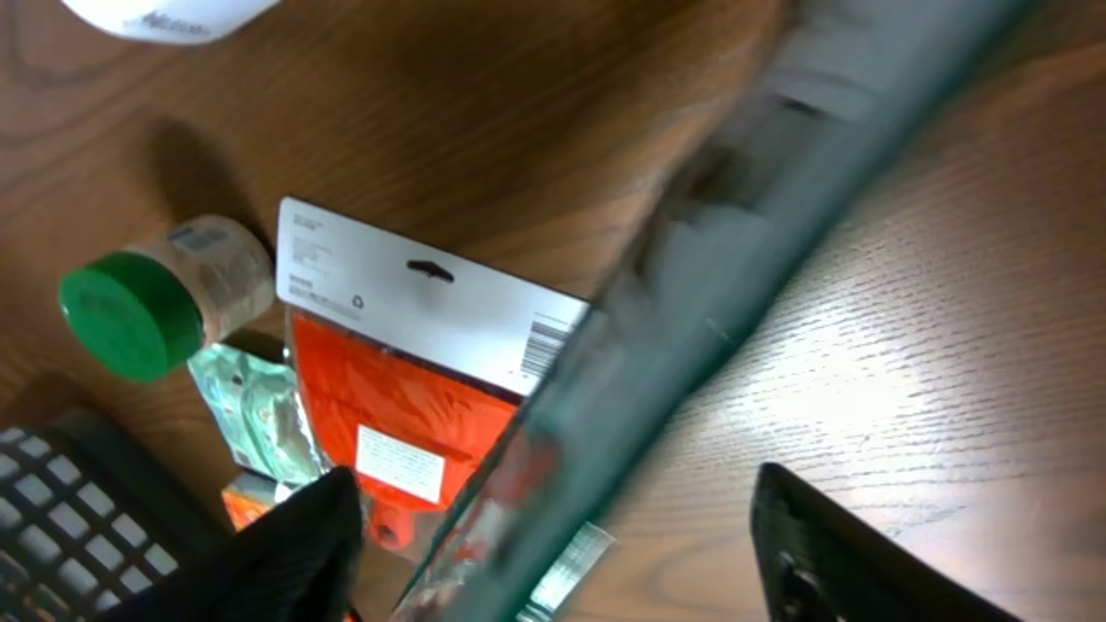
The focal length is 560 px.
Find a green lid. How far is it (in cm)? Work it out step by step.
Position in the image: (132, 313)
Opposite edges: (96, 261), (168, 369)
Size in pixels = sqrt((168 - 96)^2 + (369 - 261)^2) = 130 px
True size: about 6.2 cm
Distance = focal length * true size / size in pixels = 560 * 6.2 / 130 = 26.7 cm
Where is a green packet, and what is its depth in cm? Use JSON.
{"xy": [244, 382], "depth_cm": 37.0}
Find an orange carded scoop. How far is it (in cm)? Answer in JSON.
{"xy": [408, 424], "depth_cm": 34.6}
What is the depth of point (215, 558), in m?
0.06
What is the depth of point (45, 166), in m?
0.37
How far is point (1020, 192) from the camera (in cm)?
20.9
